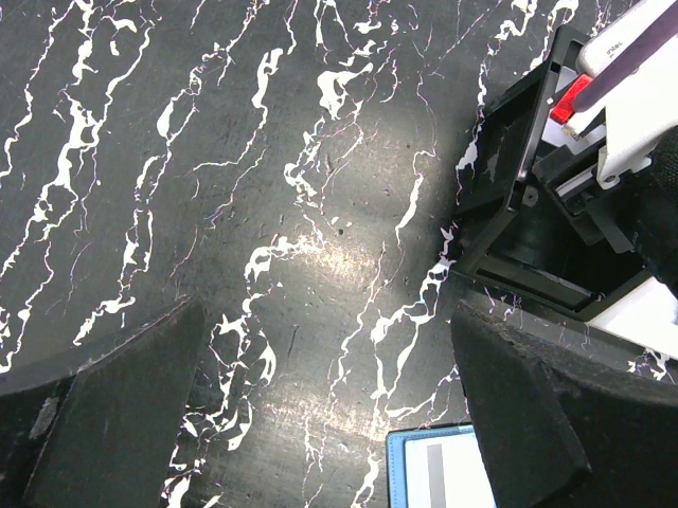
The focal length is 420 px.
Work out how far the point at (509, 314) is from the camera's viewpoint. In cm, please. 34.2 cm
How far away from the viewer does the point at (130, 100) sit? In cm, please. 30.3 cm
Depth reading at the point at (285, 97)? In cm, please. 32.4 cm
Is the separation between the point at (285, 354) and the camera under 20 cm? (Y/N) N
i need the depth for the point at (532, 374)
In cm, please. 8.8 cm
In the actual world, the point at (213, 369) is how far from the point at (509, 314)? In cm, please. 23.8 cm
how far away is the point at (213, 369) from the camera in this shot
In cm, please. 29.9 cm
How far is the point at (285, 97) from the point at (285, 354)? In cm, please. 19.7 cm
